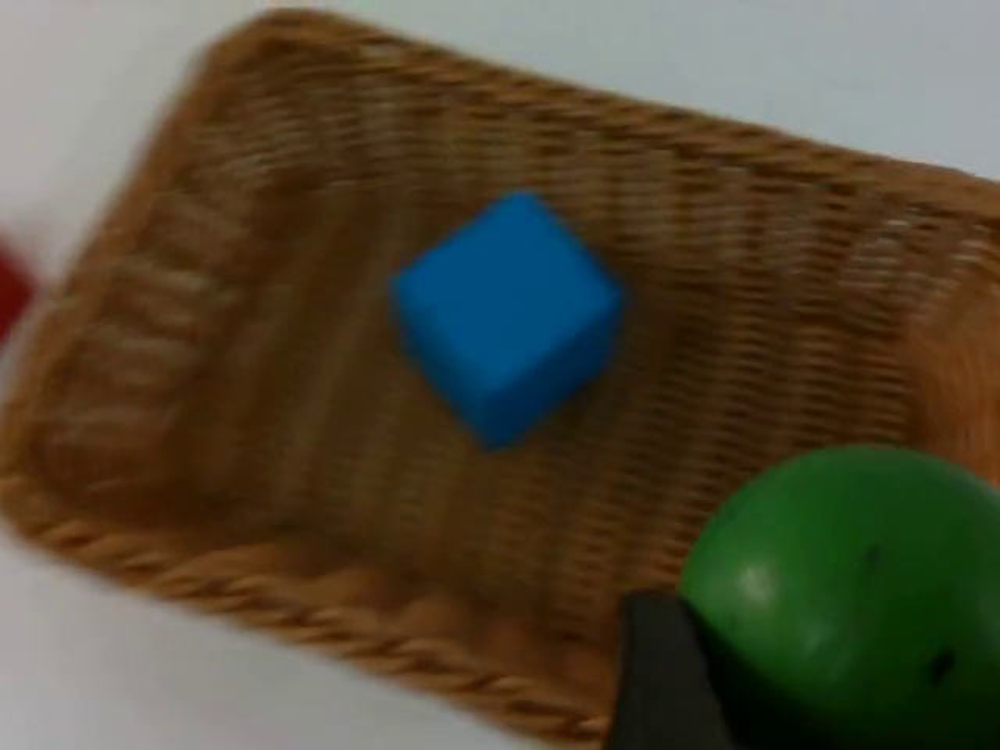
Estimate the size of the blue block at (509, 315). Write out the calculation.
True size ~ 6.4 cm
Edges: (448, 238), (571, 392)
Size in pixels = sqrt((571 - 448)**2 + (392 - 238)**2) = 197 px
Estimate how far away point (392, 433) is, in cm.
32.4
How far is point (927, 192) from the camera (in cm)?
28.6
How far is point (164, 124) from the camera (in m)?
0.33
